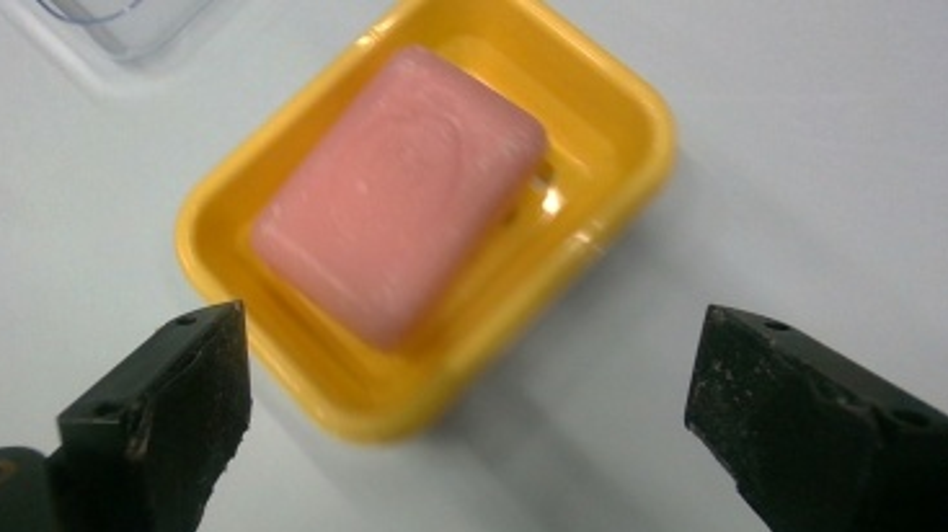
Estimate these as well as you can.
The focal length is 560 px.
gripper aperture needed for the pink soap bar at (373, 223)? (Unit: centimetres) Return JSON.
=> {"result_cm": 5.1}
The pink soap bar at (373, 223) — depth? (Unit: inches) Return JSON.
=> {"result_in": 5.8}
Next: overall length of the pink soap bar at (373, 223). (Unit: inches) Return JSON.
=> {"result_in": 3.0}
